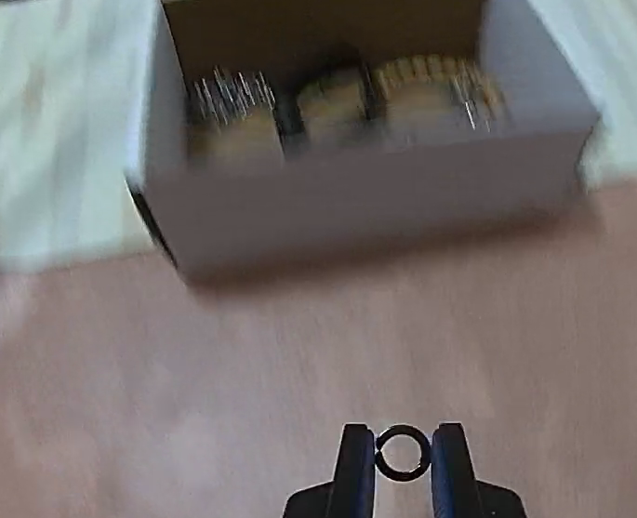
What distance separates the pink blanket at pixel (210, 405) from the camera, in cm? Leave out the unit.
22

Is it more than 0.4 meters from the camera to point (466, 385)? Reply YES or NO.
NO

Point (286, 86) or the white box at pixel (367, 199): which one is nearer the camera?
white box at pixel (367, 199)

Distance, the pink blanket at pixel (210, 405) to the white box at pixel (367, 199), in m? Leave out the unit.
0.10

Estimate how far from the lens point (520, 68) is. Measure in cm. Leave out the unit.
26

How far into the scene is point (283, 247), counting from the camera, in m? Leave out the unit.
0.24

